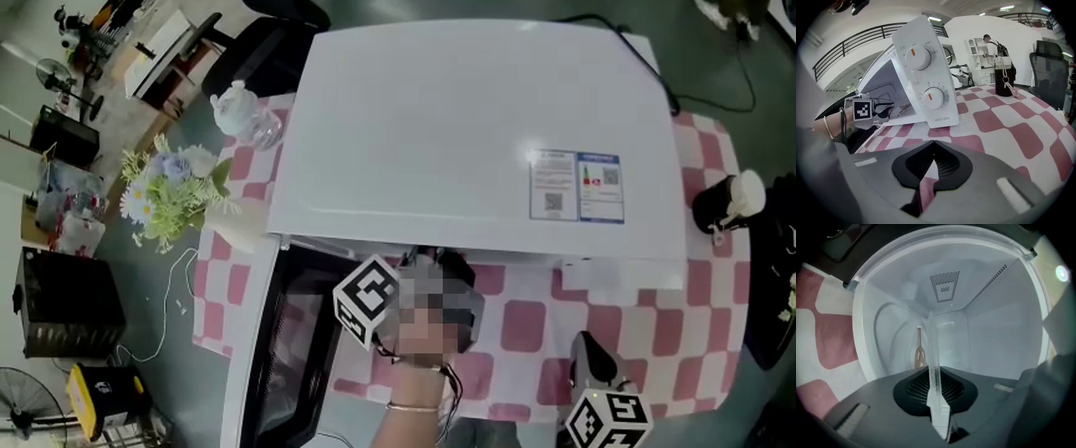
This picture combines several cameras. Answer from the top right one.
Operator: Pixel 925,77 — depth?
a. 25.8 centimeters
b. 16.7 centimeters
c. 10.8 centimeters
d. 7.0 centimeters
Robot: c.
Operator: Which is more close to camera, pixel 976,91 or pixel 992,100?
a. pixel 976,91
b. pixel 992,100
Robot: b.
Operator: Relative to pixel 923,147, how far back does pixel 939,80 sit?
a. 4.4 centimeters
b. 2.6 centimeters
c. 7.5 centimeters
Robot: b.
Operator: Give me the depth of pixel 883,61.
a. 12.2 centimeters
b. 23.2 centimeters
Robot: a.
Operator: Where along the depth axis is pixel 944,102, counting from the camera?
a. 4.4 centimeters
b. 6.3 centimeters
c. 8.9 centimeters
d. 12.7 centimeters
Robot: d.
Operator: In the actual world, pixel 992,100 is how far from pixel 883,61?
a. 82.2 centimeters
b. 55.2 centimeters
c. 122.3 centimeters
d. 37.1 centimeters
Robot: d.
